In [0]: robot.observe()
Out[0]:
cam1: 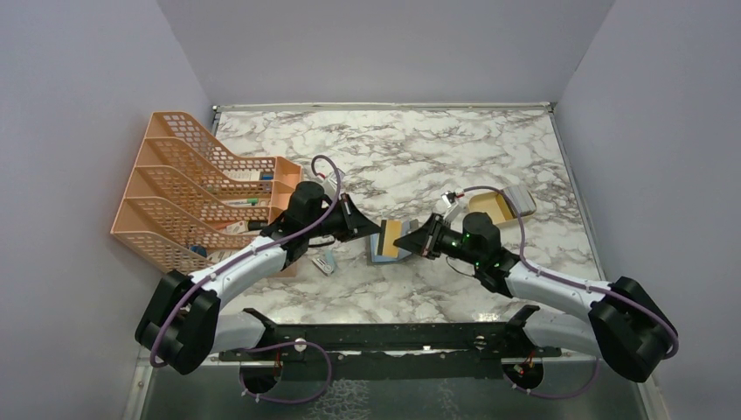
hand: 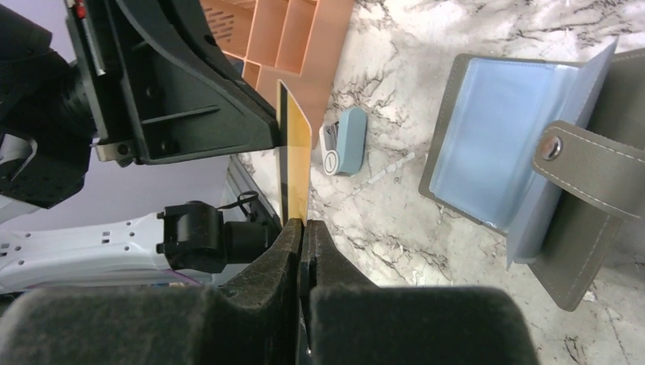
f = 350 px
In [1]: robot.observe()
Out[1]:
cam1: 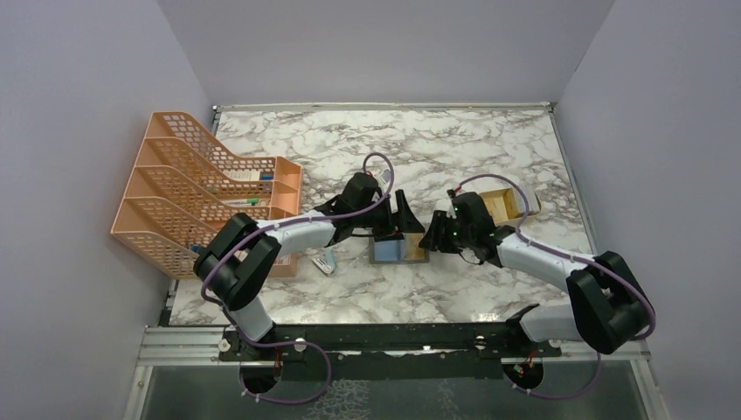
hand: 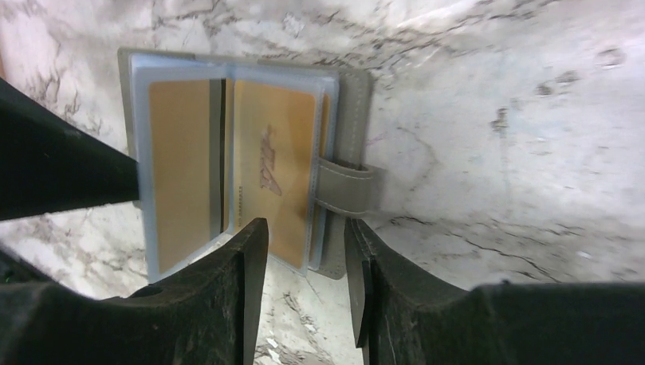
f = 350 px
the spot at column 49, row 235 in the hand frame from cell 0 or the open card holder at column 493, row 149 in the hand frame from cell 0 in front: the open card holder at column 493, row 149 in the hand frame from cell 0
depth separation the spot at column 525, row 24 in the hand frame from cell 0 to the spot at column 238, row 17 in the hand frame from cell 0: 40.7 cm
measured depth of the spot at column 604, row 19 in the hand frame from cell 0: 17.4 cm
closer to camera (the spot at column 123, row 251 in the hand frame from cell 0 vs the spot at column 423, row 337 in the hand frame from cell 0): the spot at column 423, row 337 in the hand frame from cell 0
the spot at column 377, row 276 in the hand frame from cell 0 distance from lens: 31.0 cm
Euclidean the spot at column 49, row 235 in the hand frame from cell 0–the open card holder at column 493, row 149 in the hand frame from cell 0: 49.2 cm
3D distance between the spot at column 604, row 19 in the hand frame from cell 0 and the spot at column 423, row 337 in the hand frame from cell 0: 21.9 cm
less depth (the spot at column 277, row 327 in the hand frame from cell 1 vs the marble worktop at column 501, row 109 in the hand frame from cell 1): the marble worktop at column 501, row 109 in the hand frame from cell 1
